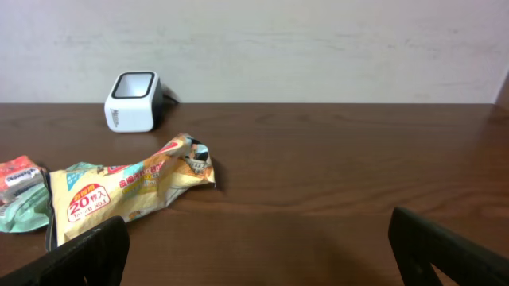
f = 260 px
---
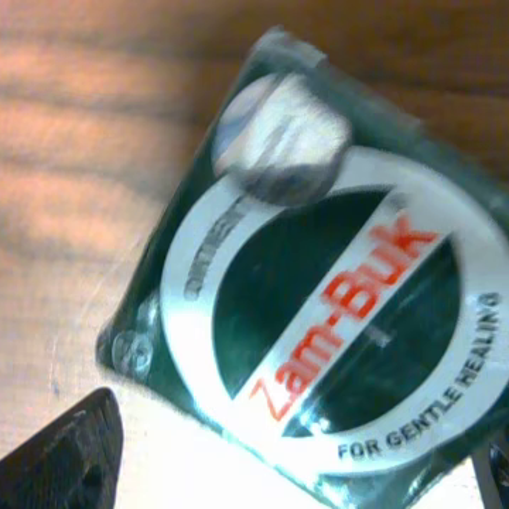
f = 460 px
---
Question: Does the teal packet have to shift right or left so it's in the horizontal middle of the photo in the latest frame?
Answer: Left.

